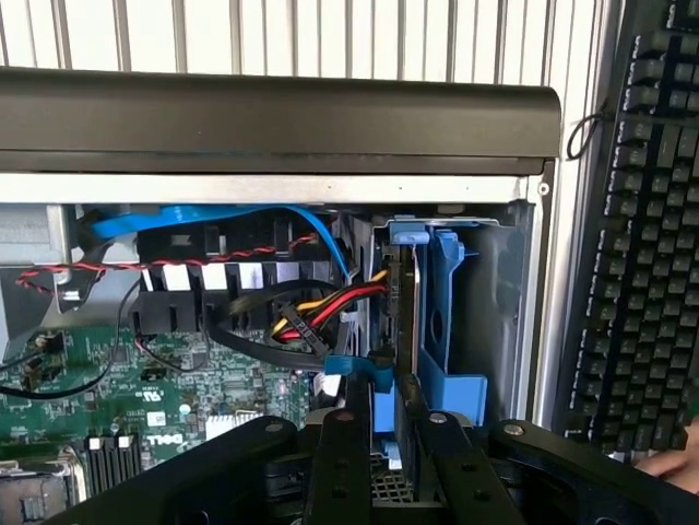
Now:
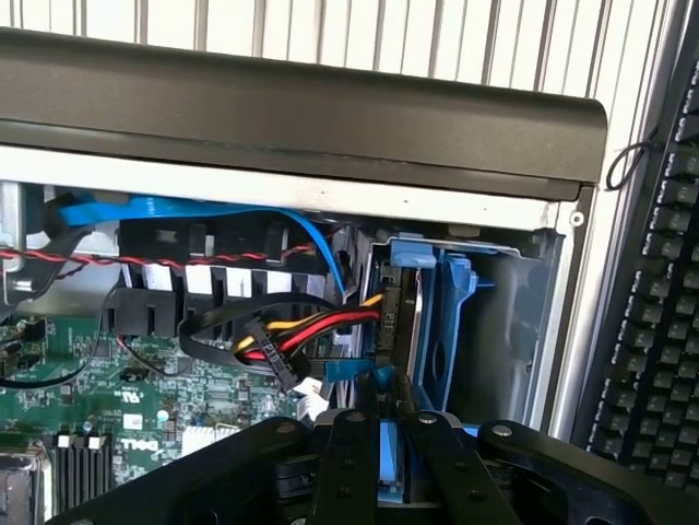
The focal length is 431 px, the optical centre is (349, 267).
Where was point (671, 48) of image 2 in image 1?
[612, 27]
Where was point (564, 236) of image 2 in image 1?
[534, 205]
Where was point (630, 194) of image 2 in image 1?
[589, 161]
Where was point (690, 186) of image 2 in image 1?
[640, 150]
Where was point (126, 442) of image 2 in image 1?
[151, 438]
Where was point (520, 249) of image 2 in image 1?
[498, 220]
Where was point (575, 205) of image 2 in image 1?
[541, 177]
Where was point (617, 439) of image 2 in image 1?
[597, 381]
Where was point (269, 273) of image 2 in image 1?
[278, 264]
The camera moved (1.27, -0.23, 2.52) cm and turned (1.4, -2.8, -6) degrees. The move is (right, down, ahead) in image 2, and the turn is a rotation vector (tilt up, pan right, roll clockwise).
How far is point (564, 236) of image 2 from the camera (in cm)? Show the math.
Match in image 1: (534, 205)
Lens distortion: small
Without the rotation = (534, 205) rotated by (-1.4, 2.8, 6) degrees = (564, 236)
Shift in x = 564 - 564 = 0 px, too small to triangulate
Estimated depth ≈ 15.4 cm
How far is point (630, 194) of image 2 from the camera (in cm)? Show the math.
Match in image 1: (589, 161)
Lens distortion: small
Without the rotation = (589, 161) rotated by (-1.4, 2.8, 6) degrees = (626, 196)
Shift in x = 626 - 630 = -4 px, too small to triangulate
Estimated depth ≈ 32.9 cm
